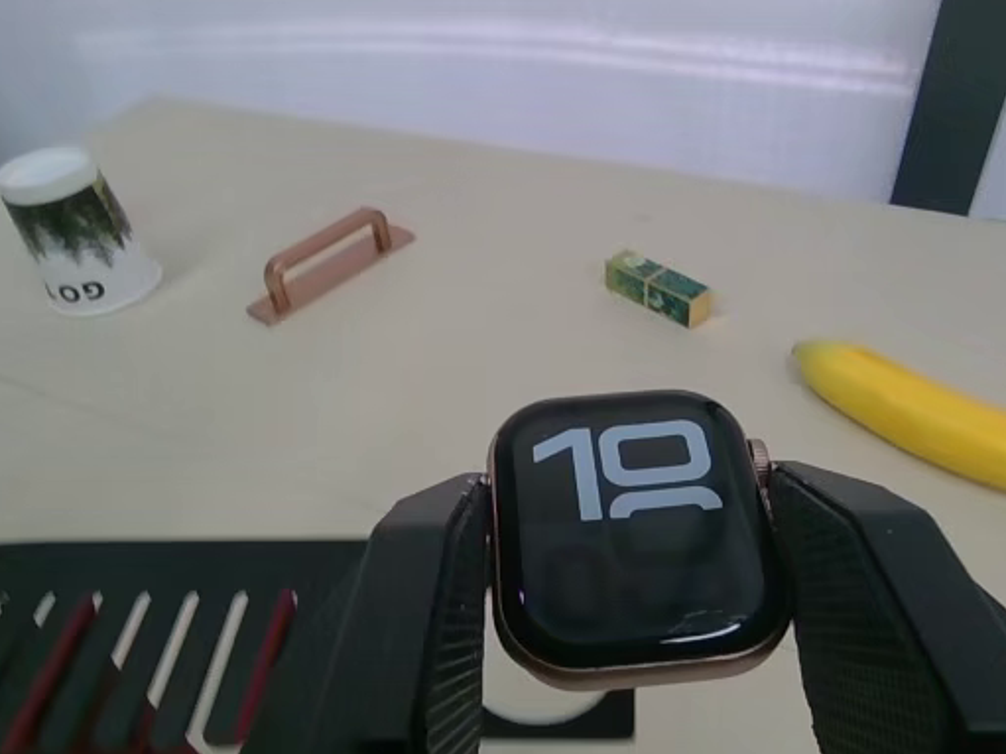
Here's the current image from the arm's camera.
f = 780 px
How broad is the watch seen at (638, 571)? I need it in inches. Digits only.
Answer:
1.3
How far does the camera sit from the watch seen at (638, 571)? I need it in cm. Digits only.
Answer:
9.1
